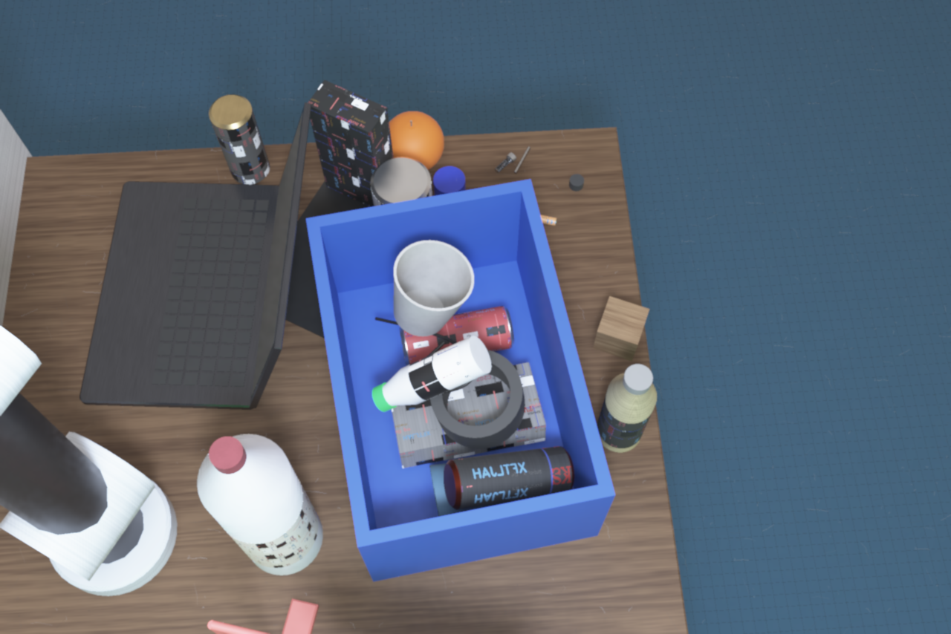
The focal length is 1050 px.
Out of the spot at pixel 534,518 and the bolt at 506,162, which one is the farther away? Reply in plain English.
Measured from the camera, the farther of the spot at pixel 534,518 and the bolt at 506,162 is the bolt at 506,162.
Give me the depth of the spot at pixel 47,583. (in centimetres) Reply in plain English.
From the lens, the spot at pixel 47,583 is about 118 cm away.
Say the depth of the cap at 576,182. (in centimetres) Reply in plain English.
Seen from the camera, the cap at 576,182 lies at a depth of 139 cm.
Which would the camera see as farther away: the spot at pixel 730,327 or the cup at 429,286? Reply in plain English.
Checking the spot at pixel 730,327 against the cup at 429,286, the farther from the camera turns out to be the spot at pixel 730,327.
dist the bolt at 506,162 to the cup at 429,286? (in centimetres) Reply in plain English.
Going straight from the bolt at 506,162 to the cup at 429,286 covers 27 cm.
